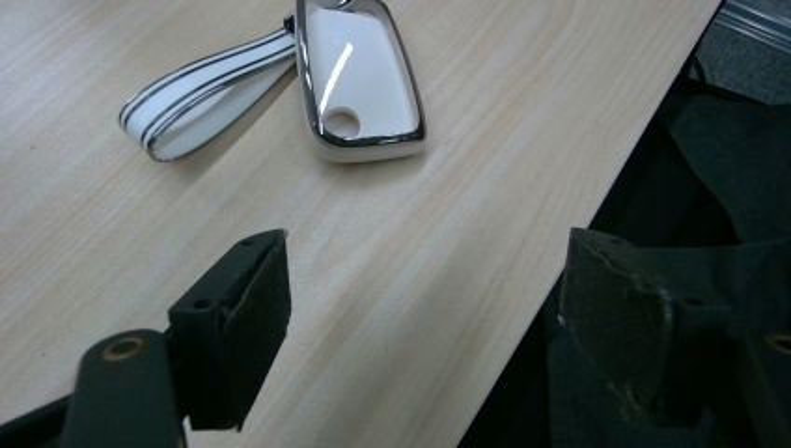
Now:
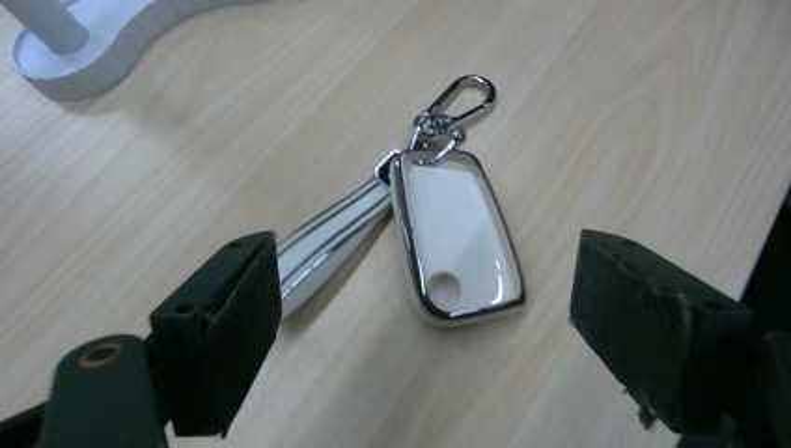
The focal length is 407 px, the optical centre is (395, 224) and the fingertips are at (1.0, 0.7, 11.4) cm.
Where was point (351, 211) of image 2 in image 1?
[253, 54]
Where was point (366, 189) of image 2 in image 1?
[272, 37]
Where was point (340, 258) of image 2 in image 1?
[240, 102]
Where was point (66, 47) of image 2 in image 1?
out of view
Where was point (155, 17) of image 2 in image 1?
out of view
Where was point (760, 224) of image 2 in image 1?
[660, 84]
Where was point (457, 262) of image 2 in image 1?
[358, 100]
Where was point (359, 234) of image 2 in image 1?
[261, 78]
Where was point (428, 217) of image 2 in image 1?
[329, 56]
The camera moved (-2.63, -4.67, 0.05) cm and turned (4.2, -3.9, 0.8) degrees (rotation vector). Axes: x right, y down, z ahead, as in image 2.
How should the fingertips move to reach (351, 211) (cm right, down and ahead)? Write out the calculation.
Same point in image 1: (253, 54)
Lens distortion: small
Without the rotation = (253, 54) rotated by (-4.2, 3.9, -0.8) degrees = (285, 93)
Parallax in y = 93 - 211 = -118 px
Pixels from centre = 93 - 224 = -131 px
Depth = (focal length · move down - pixels from centre · move ahead) / parallax = (407 · (-4.67) - (-131) · 0.05) / (-118) = (-1900.69 - (-6.55)) / (-118) = -1894.14 / (-118) = 16.1 cm
Right of the camera = (x - centre x) · depth / focal length = (351 - 395) · 16.1 / 407 = -1.7 cm
Down from the camera = (y - centre y) · depth / focal length = (211 - 224) · 16.1 / 407 = -0.5 cm
Offset = (right, down, depth) - fingertips = (-1.7, -0.5, 16.1) - (1.0, 0.7, 11.4) = (-2.7, -1.2, 4.7) cm
Between the fingers? no
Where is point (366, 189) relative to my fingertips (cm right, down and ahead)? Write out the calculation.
Same point in image 1: (272, 37)
Lens distortion: small
Without the rotation = (272, 37) rotated by (-4.2, 3.9, -0.8) degrees = (303, 76)
Parallax in y = 76 - 189 = -113 px
Pixels from centre = 76 - 224 = -148 px
Depth = (focal length · move down - pixels from centre · move ahead) / parallax = (407 · (-4.67) - (-148) · 0.05) / (-113) = (-1900.69 - (-7.4)) / (-113) = -1893.29 / (-113) = 16.8 cm
Right of the camera = (x - centre x) · depth / focal length = (366 - 395) · 16.8 / 407 = -1.2 cm
Down from the camera = (y - centre y) · depth / focal length = (189 - 224) · 16.8 / 407 = -1.4 cm
Offset = (right, down, depth) - fingertips = (-1.2, -1.4, 16.8) - (1.0, 0.7, 11.4) = (-2.2, -2.1, 5.4) cm
Between the fingers? no
